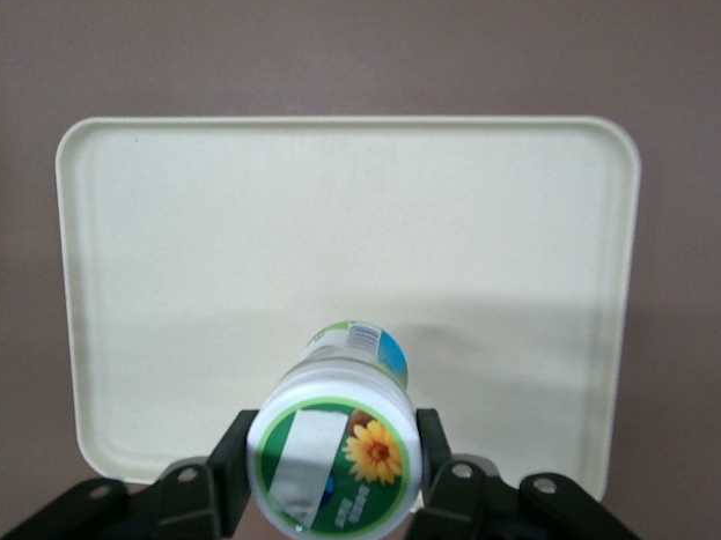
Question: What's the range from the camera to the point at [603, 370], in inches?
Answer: 11.4 in

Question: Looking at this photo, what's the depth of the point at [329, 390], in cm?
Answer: 13.2 cm

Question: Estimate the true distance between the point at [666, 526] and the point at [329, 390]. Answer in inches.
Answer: 12.3 in

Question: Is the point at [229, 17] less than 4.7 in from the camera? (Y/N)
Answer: N

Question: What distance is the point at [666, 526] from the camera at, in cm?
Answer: 30.1 cm

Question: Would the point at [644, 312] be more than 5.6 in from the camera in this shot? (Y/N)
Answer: Y

